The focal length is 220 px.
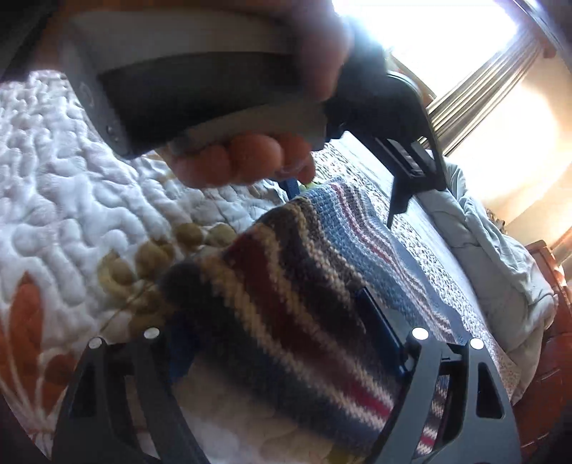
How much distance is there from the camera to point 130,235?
0.106m

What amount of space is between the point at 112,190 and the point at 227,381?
136mm

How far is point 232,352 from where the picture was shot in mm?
96

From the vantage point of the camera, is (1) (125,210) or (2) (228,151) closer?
(2) (228,151)

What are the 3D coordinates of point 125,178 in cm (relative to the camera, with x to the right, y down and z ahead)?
(-11.3, -3.9, 11.7)

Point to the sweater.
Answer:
(286, 268)

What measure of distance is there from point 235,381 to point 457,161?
72.54 inches

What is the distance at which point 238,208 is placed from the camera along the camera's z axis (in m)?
0.170

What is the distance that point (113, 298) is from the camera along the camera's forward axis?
0.082 metres

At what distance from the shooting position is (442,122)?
3.662 feet

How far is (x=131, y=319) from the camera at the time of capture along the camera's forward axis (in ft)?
0.270

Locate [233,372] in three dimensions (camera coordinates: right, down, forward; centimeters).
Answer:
(-2.7, 6.9, 9.3)

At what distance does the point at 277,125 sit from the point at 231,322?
94mm

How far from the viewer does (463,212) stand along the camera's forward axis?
23.23 inches

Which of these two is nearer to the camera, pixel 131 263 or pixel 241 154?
pixel 241 154

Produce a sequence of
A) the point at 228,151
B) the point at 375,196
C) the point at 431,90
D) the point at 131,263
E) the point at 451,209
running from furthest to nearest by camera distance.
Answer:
the point at 431,90 > the point at 451,209 > the point at 375,196 > the point at 131,263 > the point at 228,151

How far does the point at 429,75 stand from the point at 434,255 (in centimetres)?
169.1

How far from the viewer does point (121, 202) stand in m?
0.109

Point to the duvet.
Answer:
(501, 257)
